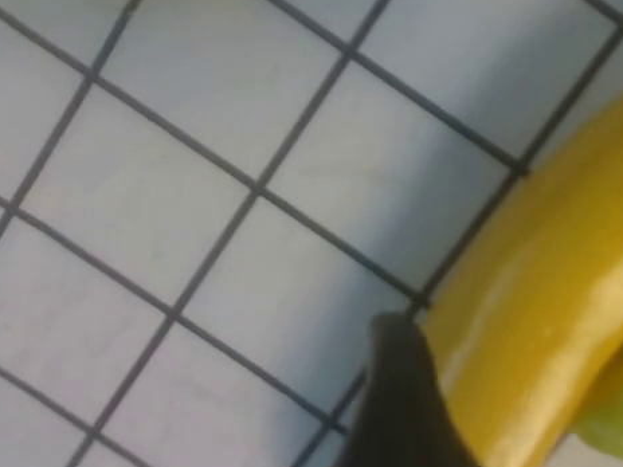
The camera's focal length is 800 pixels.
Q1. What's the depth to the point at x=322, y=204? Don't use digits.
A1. eight inches

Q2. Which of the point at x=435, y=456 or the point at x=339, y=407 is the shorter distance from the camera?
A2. the point at x=435, y=456

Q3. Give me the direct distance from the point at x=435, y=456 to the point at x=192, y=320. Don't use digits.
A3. five inches

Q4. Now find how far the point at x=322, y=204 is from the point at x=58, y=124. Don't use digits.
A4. three inches

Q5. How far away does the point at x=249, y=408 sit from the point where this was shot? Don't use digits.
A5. eight inches

